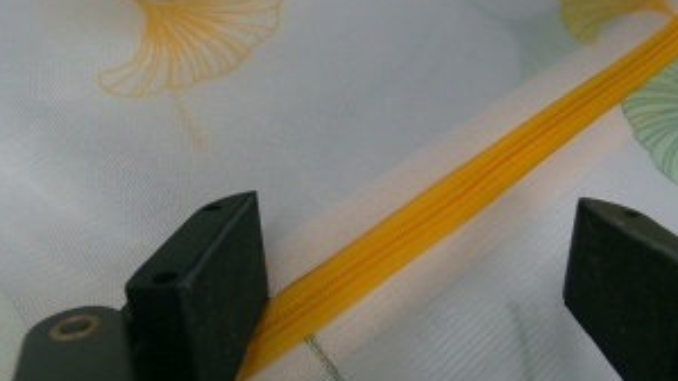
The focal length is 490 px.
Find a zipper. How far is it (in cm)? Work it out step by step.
Location: (470, 187)
Opposite edges: (490, 145), (516, 182)
Size in pixels = √((516 − 490)² + (182 − 145)²) = 45 px
Physical size ≈ 1.1 cm
Distance = focal length × physical size / size in pixels = 490 × 1.1 / 45 = 12.0 cm
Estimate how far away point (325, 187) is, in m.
0.11
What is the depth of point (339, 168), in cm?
11.5
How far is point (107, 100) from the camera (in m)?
0.11
